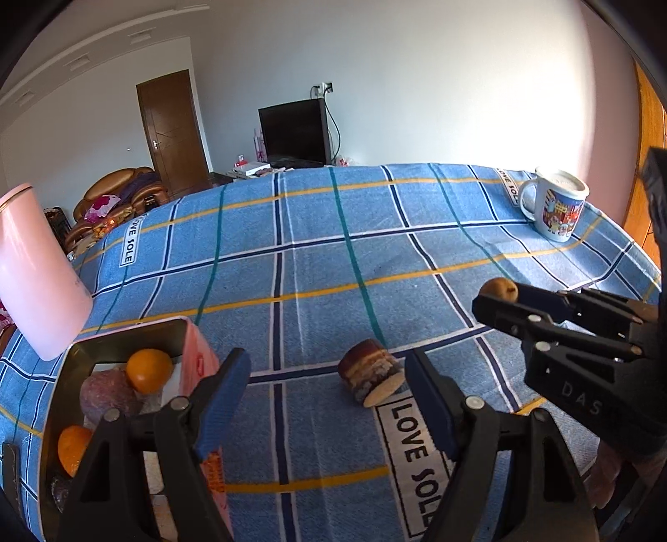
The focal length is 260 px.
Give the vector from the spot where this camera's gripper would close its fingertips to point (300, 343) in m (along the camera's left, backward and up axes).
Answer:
(0.019, -0.057, -0.009)

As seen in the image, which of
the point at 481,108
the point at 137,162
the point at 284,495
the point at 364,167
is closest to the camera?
the point at 284,495

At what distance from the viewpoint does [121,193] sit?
7.590 ft

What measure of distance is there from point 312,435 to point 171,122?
4.499m

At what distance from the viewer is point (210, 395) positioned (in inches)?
3.03

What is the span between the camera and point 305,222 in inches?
11.79

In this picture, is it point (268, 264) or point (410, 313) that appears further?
point (268, 264)

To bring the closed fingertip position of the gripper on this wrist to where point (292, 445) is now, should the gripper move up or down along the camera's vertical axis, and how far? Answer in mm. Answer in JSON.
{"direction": "down", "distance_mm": 60}

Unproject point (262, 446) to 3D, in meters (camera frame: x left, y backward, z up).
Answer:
(0.039, -0.129, -0.098)

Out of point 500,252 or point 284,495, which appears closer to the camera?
point 284,495

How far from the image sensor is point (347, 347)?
183mm

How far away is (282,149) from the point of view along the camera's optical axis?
1.695 metres

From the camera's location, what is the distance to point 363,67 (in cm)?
101.4

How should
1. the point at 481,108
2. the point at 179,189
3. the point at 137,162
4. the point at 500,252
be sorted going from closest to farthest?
1. the point at 500,252
2. the point at 481,108
3. the point at 137,162
4. the point at 179,189

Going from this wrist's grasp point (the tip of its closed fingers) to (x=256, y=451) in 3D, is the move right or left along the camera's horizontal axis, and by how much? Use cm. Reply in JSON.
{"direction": "left", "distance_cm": 4.2}

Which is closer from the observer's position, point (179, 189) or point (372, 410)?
point (372, 410)

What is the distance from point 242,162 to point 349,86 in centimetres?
130.9

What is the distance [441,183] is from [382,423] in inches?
12.94

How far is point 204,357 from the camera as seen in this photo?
154mm

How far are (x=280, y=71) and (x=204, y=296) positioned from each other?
2.096m

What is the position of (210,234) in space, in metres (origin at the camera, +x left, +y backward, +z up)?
(0.148, -0.296, 0.065)

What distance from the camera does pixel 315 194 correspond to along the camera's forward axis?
12.39 inches

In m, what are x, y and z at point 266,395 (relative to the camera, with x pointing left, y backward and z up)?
(0.040, -0.157, -0.074)

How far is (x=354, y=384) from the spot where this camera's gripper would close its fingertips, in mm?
30

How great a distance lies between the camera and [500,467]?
9.7cm

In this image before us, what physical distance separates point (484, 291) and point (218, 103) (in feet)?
11.910

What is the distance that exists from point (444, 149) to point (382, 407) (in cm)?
124.7
